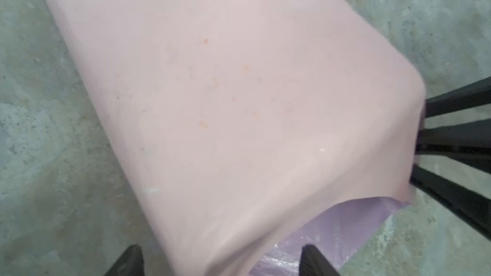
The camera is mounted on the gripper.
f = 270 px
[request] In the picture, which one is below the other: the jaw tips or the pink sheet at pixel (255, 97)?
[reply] the jaw tips
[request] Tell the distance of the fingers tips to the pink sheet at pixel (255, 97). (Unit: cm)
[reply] 5.8
